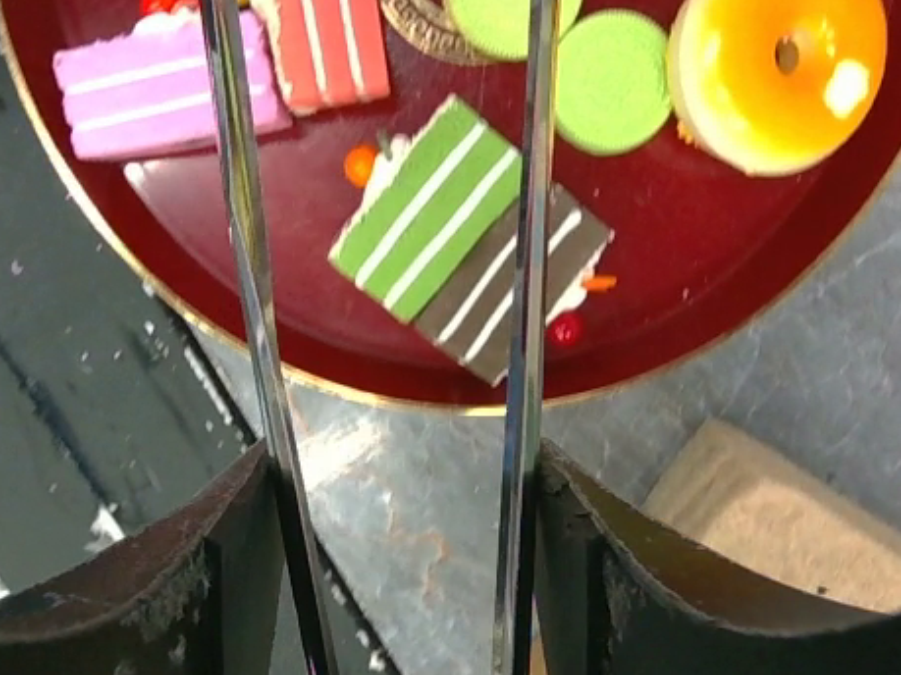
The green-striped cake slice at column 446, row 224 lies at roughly 24.2 cm from the camera.
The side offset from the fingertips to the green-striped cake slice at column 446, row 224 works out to 1.3 cm to the right.
